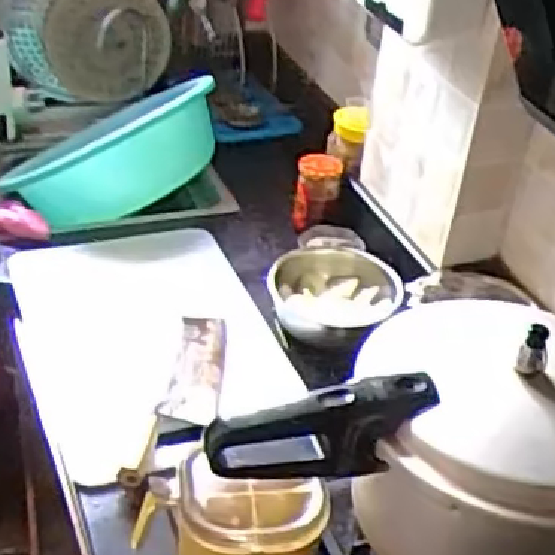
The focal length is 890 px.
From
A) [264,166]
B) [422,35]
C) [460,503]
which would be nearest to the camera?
[460,503]

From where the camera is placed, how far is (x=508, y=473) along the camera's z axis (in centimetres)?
67.9

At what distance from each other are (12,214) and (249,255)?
0.35 m

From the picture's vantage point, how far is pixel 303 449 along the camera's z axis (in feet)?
2.35

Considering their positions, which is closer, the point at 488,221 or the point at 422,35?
the point at 422,35

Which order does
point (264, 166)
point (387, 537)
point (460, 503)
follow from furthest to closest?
point (264, 166) > point (387, 537) > point (460, 503)

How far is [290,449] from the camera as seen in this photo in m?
0.71

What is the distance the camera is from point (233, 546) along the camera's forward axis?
0.79 meters

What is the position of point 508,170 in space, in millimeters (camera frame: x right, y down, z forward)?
(286, -132, 1103)

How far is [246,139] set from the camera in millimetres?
1563

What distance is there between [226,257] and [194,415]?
12.04 inches

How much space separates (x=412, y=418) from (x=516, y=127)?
1.595ft

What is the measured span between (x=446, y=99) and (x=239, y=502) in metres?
0.54

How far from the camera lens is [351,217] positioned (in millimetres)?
1320

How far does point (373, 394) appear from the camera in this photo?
71.2 centimetres

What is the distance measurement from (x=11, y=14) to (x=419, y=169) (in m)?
0.81

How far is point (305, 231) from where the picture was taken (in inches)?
53.13

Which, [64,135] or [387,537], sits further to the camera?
[64,135]

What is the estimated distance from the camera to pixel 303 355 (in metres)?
1.13

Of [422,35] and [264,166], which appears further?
[264,166]

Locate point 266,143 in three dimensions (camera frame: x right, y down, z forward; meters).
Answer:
(-0.019, -0.229, 1.528)

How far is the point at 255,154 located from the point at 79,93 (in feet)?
1.16

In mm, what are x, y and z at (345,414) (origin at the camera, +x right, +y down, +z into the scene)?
(54, 108, 703)
